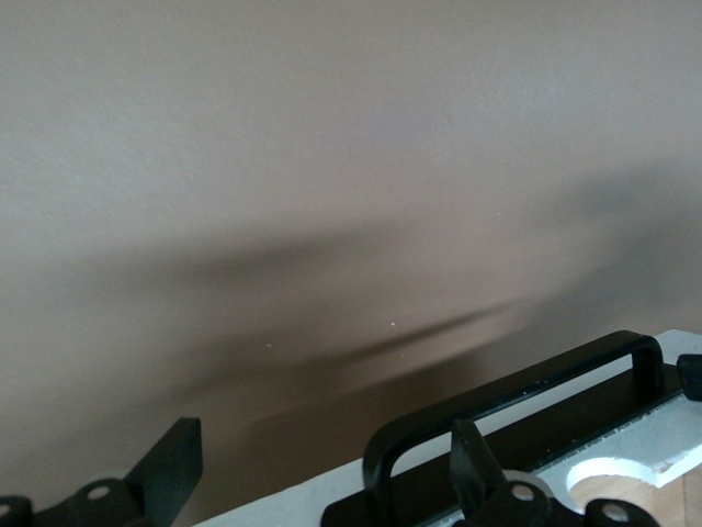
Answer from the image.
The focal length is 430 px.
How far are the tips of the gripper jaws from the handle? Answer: 1.9 inches.
